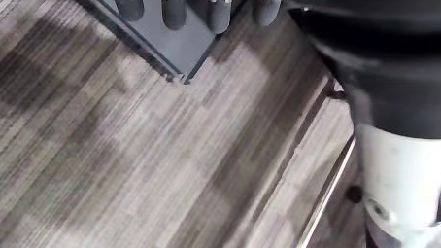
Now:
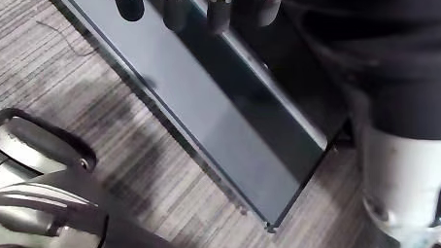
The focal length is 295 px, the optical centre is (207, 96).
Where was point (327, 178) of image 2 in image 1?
[257, 44]
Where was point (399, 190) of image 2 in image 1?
on the gripper
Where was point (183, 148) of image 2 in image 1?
[88, 12]
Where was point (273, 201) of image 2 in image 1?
[186, 52]
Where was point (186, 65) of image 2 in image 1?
out of view
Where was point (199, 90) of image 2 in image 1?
out of view
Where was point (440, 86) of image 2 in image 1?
on the gripper
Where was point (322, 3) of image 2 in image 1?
on the gripper
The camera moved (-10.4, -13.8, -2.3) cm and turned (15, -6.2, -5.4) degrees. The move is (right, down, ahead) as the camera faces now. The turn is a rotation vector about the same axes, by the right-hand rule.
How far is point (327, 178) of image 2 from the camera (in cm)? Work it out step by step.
Same point in image 1: (257, 44)
Lens distortion: small
Corrected for the turn = (257, 44) rotated by (-15, 6.2, 5.4) degrees = (291, 128)
Disparity in y = 128 − 178 = -50 px
Pixels from centre = 128 − 96 = 32 px
Depth = (focal length × move down − pixels from centre × move ahead) ÷ disparity = (295 × (-13.8) − 32 × (-2.3)) ÷ (-50) = (-4071 − (-73.6)) ÷ (-50) = -3997.4 ÷ (-50) = 79.9 cm
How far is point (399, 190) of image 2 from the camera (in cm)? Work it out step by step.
Same point in image 1: it moves with the camera, so can't triangulate
Depth by eye ≈ 9.2 cm
